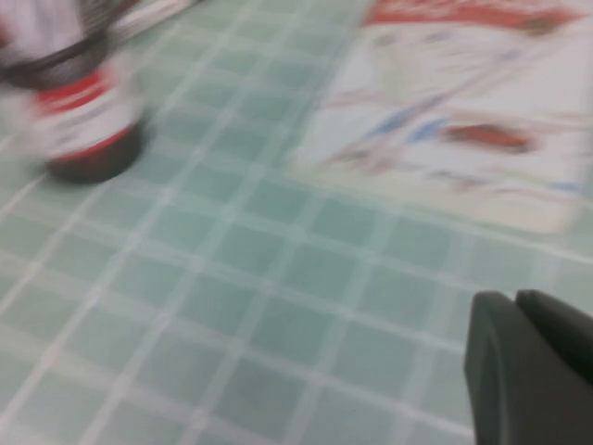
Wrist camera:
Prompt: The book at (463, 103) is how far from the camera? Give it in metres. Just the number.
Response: 0.387

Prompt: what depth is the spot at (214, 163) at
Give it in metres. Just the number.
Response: 0.383

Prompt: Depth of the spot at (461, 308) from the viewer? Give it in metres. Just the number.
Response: 0.308

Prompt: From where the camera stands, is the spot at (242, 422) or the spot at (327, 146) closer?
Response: spot at (242, 422)

